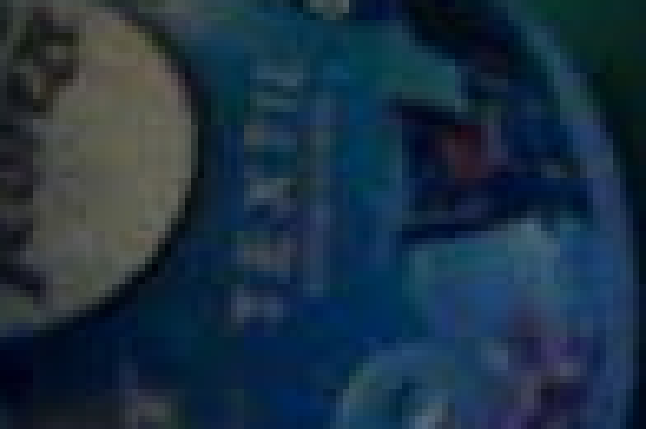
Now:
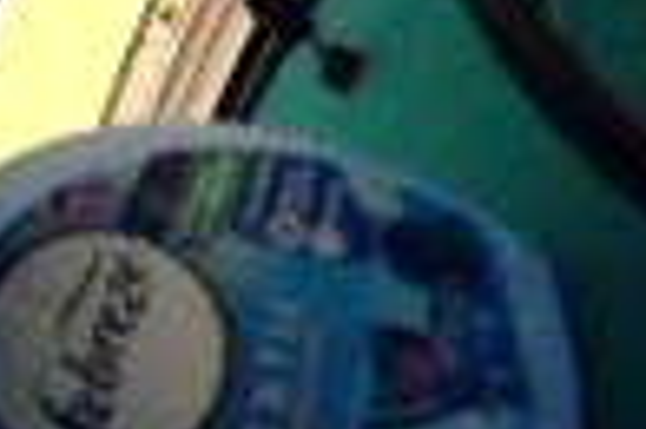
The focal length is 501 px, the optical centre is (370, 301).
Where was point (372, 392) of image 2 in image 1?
[408, 189]
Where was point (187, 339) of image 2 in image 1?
[138, 118]
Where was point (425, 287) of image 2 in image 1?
[455, 63]
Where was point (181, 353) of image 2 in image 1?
[130, 137]
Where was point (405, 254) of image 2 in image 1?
[426, 22]
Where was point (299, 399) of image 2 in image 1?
[311, 195]
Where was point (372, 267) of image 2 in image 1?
[388, 32]
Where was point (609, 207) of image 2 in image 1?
[644, 2]
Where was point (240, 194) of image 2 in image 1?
out of view
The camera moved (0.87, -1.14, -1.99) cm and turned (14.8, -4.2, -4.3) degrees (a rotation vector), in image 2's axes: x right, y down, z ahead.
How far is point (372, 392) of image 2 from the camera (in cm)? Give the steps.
In image 1: (408, 189)
Lens distortion: small
With the camera's turn undone = (408, 189) rotated by (-14.8, 4.2, 4.3) degrees = (447, 324)
Shift in x = 447 - 372 = 75 px
Pixels from centre = 447 - 370 = 77 px
Depth = (focal length * move right - pixels from centre * move ahead) / shift = (501 * 0.87 - 77 * (-1.99)) / 75 = (435.87 - (-153.23)) / 75 = 589.1 / 75 = 7.9 cm
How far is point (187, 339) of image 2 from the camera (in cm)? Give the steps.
In image 1: (138, 118)
Lens distortion: too large to triangulate
Estimated depth ≈ 6.4 cm
